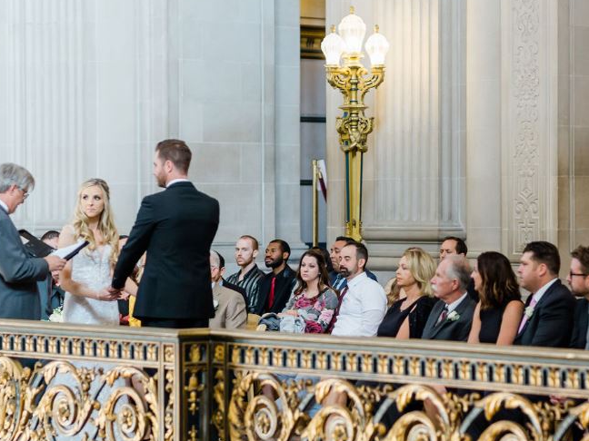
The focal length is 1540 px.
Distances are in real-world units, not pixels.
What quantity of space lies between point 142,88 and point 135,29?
0.70 metres

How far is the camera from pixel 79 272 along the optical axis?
8.82 metres

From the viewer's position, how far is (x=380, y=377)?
673 cm

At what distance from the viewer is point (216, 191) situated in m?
18.1

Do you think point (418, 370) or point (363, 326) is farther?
point (363, 326)

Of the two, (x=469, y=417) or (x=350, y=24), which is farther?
(x=350, y=24)

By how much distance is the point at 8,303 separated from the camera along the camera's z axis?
8.79 m

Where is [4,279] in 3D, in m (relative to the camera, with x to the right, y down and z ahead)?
(-1.64, 0.34, 8.77)

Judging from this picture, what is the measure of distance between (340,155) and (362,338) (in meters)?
8.62

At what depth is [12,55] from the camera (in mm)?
19021

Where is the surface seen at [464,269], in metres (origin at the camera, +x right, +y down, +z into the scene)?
(0.95, 0.28, 8.56)

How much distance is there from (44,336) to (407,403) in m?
2.12

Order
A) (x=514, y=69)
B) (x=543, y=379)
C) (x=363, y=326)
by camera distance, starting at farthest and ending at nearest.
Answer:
(x=514, y=69) > (x=363, y=326) > (x=543, y=379)

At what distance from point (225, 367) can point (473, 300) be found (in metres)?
1.87

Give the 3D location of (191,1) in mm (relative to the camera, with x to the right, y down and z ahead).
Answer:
(-1194, -2546, 17909)

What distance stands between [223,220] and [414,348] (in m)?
11.8

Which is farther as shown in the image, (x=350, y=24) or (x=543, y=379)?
(x=350, y=24)

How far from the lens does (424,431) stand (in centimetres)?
651

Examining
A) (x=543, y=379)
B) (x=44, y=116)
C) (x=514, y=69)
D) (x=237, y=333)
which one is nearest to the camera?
(x=543, y=379)

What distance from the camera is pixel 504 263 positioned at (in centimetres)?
796

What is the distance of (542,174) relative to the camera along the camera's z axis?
13.7 metres

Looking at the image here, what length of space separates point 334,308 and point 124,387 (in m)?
4.43

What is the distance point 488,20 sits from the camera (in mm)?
14180
